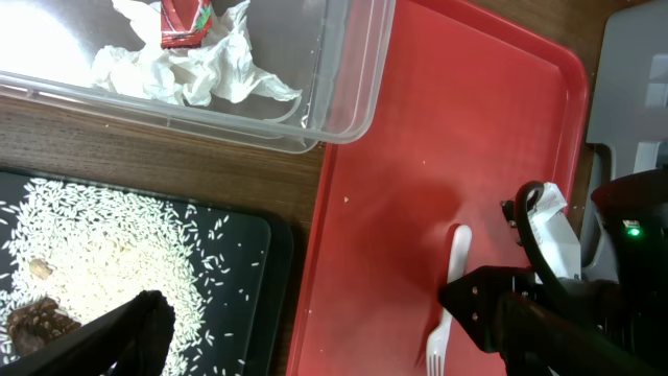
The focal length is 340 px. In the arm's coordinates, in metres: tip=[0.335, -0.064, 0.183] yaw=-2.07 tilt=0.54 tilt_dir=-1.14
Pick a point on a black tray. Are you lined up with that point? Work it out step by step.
Black tray: pixel (256, 230)
Where the gripper would land: (254, 223)
Offset right in the image ≈ 0.001 m
Offset up in the image ≈ -0.006 m
Image right, in the arm's axes = (cos(yaw), sin(yaw)) = (cos(-2.07), sin(-2.07)) = (-0.479, -0.878)
Image up, in the arm's axes = (-sin(yaw), cos(yaw)) = (0.878, -0.479)
Move = offset right * image right + offset up * image up = 0.001 * (-0.479, -0.878) + (-0.006) * (0.878, -0.479) = (-0.006, 0.002) m
Target = tip + move = (0.335, -0.064) + (-0.006, 0.002) = (0.329, -0.062) m
Distance to move = sqrt((-0.006)^2 + 0.002^2) = 0.006 m
Lined up (within 0.02 m)? 0.006 < 0.02, so yes
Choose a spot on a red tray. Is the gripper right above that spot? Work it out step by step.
Red tray: pixel (474, 134)
Where the gripper would land: (254, 223)
Offset right in the image ≈ 0.222 m
Offset up in the image ≈ 0.084 m
Image right, in the arm's axes = (cos(yaw), sin(yaw)) = (cos(-2.07), sin(-2.07)) = (-0.479, -0.878)
Image up, in the arm's axes = (-sin(yaw), cos(yaw)) = (0.878, -0.479)
Move = offset right * image right + offset up * image up = 0.222 * (-0.479, -0.878) + 0.084 * (0.878, -0.479) = (-0.033, -0.235) m
Target = tip + move = (0.335, -0.064) + (-0.033, -0.235) = (0.302, -0.299) m
Distance to move = sqrt((-0.033)^2 + (-0.235)^2) = 0.237 m
Lined up (within 0.02 m)? 0.237 >= 0.02, so no
